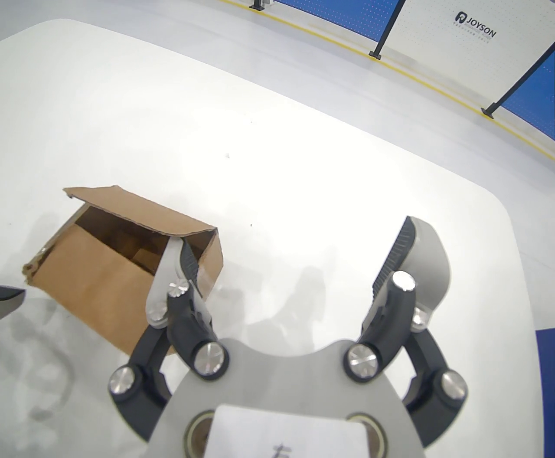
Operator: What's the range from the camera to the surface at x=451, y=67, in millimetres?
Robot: 2178 mm
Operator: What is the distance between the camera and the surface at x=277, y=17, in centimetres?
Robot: 237.8 cm
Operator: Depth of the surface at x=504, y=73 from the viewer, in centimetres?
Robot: 198.6 cm
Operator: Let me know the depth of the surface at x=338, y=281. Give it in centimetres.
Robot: 22.7 cm
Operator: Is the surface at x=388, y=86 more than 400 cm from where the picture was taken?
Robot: no
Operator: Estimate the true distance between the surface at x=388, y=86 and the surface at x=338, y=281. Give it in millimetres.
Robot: 2544 mm
